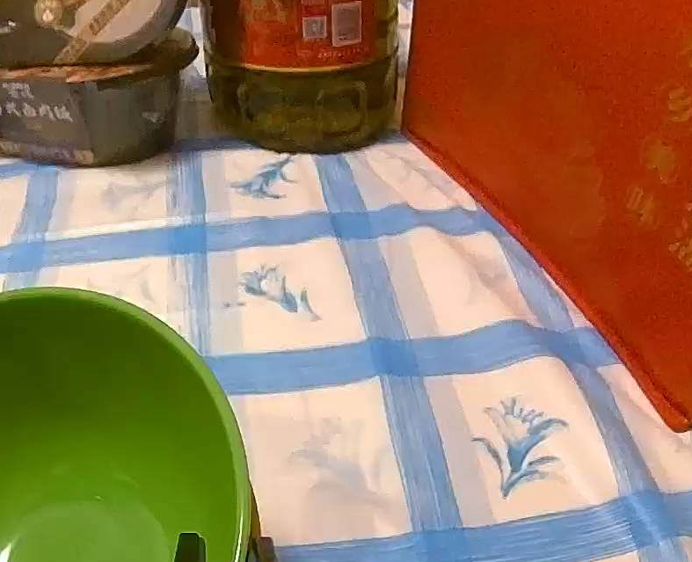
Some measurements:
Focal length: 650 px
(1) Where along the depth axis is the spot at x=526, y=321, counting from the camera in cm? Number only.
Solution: 39.1
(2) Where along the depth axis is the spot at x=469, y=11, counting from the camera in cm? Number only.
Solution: 41.4
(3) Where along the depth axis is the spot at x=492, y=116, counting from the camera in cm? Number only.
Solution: 43.4
